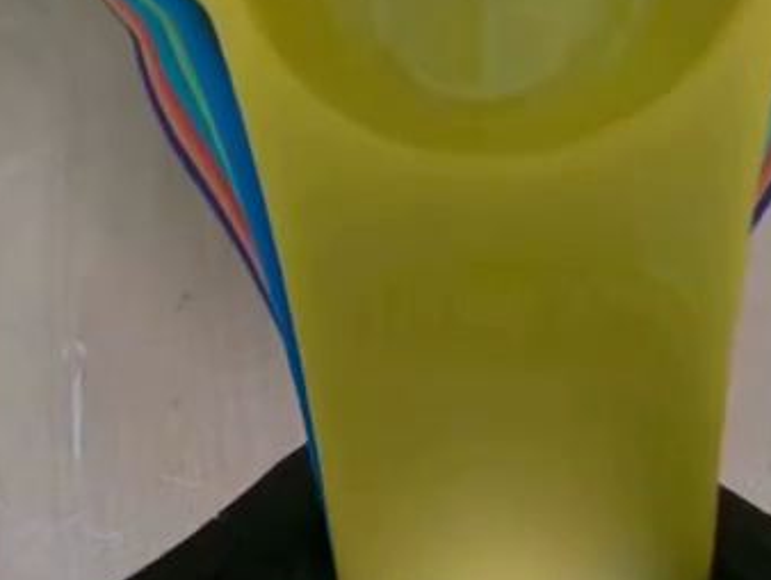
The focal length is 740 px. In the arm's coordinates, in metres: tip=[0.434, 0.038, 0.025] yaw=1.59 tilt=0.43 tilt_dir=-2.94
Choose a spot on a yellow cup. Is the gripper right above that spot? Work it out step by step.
Yellow cup: at (528, 254)
Spot straight below the gripper: (452, 452)
Gap right in the picture ~ 0.006 m
Gap up in the picture ~ 0.022 m
Picture right, in the arm's axes = (cos(yaw), sin(yaw)) = (cos(1.59), sin(1.59)) = (-0.019, 1.000)
Picture up, in the arm's axes = (-sin(yaw), cos(yaw)) = (-1.000, -0.019)
Move = gap right * picture right + gap up * picture up = 0.006 * (-0.019, 1.000) + 0.022 * (-1.000, -0.019) = (-0.022, 0.006) m
Target = tip + move = (0.434, 0.038) + (-0.022, 0.006) = (0.412, 0.044) m
Distance to move = sqrt((-0.022)**2 + 0.006**2) = 0.023 m
Lined up (within 0.02 m)? 0.023 >= 0.02, so no
